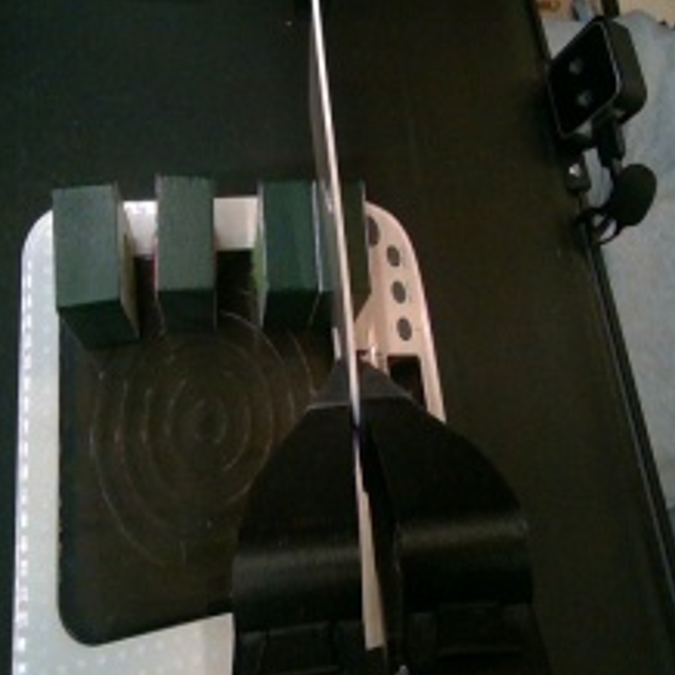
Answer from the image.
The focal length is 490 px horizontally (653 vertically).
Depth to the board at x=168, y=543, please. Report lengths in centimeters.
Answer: 19.4 centimeters
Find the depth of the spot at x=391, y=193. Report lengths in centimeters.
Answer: 28.2 centimeters
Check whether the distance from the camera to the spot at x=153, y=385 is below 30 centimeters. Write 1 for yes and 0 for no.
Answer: 1
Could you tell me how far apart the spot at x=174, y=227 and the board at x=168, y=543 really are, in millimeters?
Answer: 93 millimeters
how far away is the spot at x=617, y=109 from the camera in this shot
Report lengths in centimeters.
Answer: 28.9 centimeters
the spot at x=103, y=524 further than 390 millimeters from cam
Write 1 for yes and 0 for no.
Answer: 0
